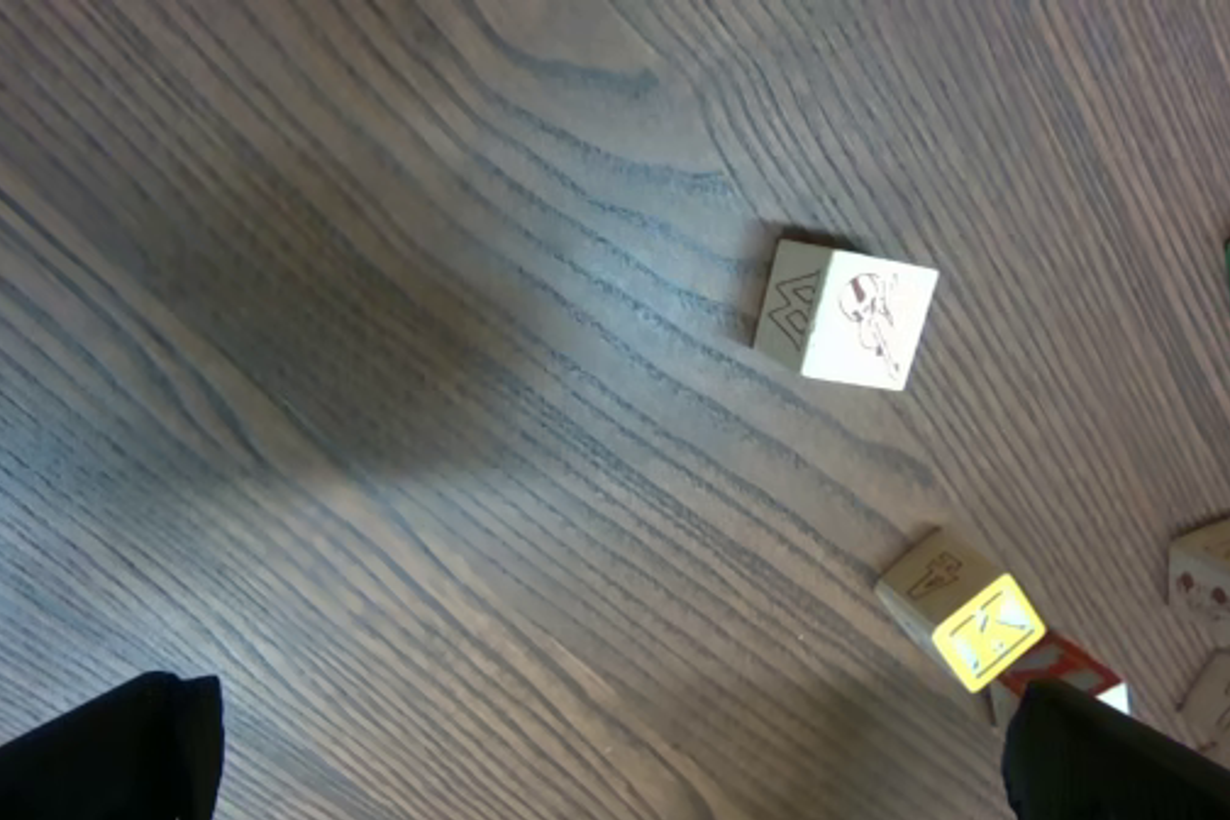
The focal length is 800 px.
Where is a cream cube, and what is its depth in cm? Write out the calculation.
Location: (848, 318)
Edge pixels: (763, 297), (919, 336)
Apparent size = √((919 − 763)² + (336 − 297)²) = 161 px
True size ≈ 4.0 cm
Distance = focal length × true size / apparent size = 800 × 4.0 / 161 = 19.9 cm
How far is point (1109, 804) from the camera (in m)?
0.07
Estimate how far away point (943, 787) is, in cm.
29.4
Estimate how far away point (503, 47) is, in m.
0.18
